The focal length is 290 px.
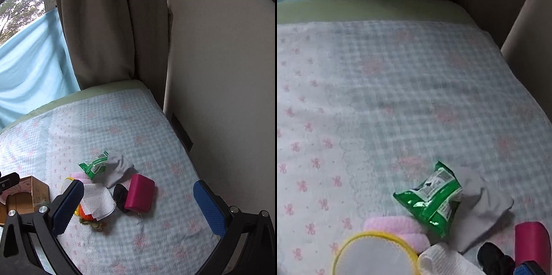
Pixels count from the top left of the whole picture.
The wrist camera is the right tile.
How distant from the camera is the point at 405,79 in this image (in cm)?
52.1

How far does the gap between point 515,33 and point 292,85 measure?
0.660m

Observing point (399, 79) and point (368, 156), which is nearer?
point (368, 156)

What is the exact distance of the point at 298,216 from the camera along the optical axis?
1.161 ft

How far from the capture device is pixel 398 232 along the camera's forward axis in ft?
1.089

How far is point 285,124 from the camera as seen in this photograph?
421 mm

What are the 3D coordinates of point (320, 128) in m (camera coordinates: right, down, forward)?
(-0.140, -0.016, 0.429)

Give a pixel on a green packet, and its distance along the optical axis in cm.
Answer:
[430,199], 35.1 cm

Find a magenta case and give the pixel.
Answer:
[533,246]

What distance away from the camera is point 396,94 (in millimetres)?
493

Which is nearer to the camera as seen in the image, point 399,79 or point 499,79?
point 399,79

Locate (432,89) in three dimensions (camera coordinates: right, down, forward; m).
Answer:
(0.032, -0.085, 0.523)

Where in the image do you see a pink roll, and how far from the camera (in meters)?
(390, 229), 0.330 meters

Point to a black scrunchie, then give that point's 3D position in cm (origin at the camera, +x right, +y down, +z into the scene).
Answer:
[497,263], at (11.1, 15.8, 34.5)

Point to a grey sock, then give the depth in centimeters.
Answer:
(481, 205), 40.1 centimeters

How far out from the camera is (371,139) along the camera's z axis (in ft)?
1.442

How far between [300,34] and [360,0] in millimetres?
202

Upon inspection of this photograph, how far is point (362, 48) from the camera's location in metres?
0.543

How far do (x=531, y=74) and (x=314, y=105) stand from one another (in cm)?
61.3

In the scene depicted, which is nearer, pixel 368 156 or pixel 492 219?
pixel 492 219

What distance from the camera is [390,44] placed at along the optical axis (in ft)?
1.853

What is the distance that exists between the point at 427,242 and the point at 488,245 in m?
0.089
